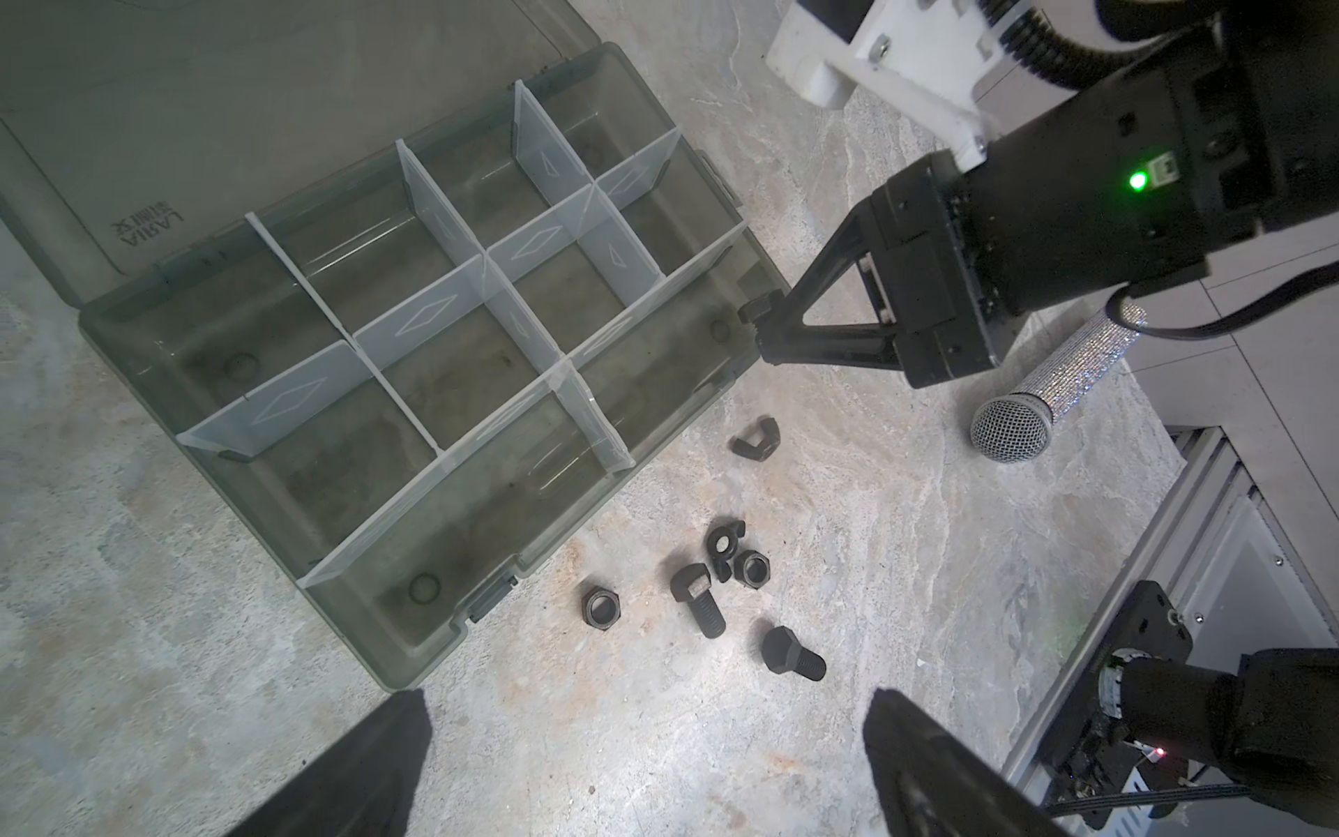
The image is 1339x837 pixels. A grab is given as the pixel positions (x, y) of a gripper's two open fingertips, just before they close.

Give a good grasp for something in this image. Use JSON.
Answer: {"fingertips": [[741, 407], [777, 476]]}

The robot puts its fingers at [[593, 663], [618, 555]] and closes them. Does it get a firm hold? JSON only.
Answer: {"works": true}

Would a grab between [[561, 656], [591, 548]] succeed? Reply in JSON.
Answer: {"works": false, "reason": "slips"}

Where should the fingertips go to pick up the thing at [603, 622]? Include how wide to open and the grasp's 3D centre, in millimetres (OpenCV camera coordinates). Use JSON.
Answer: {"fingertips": [[576, 642], [619, 573]], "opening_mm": 43, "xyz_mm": [-30, 90, 277]}

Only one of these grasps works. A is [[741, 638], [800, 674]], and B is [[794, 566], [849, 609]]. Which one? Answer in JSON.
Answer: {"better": "A", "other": "misses"}

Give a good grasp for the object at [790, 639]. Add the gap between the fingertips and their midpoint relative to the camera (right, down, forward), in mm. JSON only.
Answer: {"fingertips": [[762, 681], [787, 613]], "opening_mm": 43, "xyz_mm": [82, 123, 304]}

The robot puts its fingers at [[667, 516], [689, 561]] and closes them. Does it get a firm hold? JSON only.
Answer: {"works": false, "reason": "misses"}

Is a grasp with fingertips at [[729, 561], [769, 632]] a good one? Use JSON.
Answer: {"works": false, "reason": "misses"}

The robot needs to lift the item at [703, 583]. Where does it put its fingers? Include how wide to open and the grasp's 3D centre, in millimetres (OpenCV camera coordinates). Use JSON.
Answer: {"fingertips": [[672, 554], [699, 605]], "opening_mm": 34, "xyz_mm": [23, 79, 293]}

